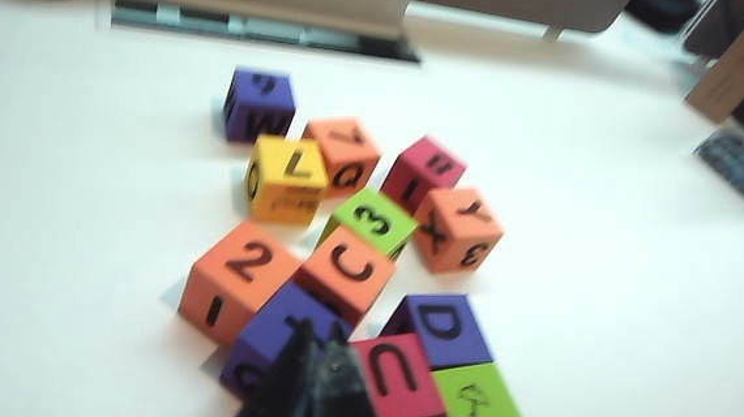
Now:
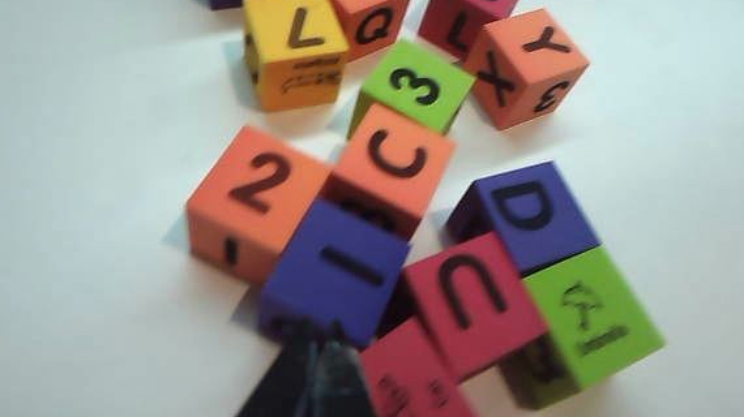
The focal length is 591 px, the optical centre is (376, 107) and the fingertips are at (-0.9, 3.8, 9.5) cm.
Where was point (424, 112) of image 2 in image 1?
[376, 240]
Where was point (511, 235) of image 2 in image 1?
[428, 338]
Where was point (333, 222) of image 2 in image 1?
[298, 299]
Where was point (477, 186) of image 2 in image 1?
[407, 300]
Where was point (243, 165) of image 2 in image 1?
[239, 246]
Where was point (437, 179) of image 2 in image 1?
[379, 289]
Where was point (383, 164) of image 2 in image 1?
[340, 268]
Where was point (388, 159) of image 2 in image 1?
[345, 265]
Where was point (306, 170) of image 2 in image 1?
[283, 259]
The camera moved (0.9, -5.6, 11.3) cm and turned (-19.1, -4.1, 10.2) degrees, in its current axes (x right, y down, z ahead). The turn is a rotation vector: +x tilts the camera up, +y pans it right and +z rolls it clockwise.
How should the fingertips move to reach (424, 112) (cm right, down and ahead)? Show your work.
Match in image 1: (376, 240)
Lens distortion: small
With the camera's turn undone = (376, 240) rotated by (19.1, 4.1, -10.2) degrees = (424, 36)
Parallax in y = 36 - 112 = -76 px
Pixels from centre = 36 - 107 = -71 px
Depth = (focal length * move down - pixels from centre * move ahead) / parallax = (591 * (-5.6) - (-71) * 11.3) / (-76) = (-3309.6 - (-802.3)) / (-76) = -2507.3 / (-76) = 33.0 cm
Right of the camera = (x - centre x) * depth / focal length = (424 - 376) * 33.0 / 591 = 2.7 cm
Down from the camera = (y - centre y) * depth / focal length = (112 - 107) * 33.0 / 591 = 0.3 cm
Offset = (right, down, depth) - fingertips = (2.7, 0.3, 33.0) - (-0.9, 3.8, 9.5) = (3.6, -3.5, 23.5) cm
Between the fingers? no
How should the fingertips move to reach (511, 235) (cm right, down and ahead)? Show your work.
Match in image 1: (428, 338)
Lens distortion: small
With the camera's turn undone = (428, 338) rotated by (19.1, 4.1, -10.2) degrees = (487, 117)
Parallax in y = 117 - 235 = -118 px
Pixels from centre = 117 - 107 = 10 px
Depth = (focal length * move down - pixels from centre * move ahead) / parallax = (591 * (-5.6) - 10 * 11.3) / (-118) = (-3309.6 - 113) / (-118) = -3422.6 / (-118) = 29.0 cm
Right of the camera = (x - centre x) * depth / focal length = (511 - 376) * 29.0 / 591 = 6.6 cm
Down from the camera = (y - centre y) * depth / focal length = (235 - 107) * 29.0 / 591 = 6.3 cm
Offset = (right, down, depth) - fingertips = (6.6, 6.3, 29.0) - (-0.9, 3.8, 9.5) = (7.5, 2.5, 19.5) cm
Between the fingers? no
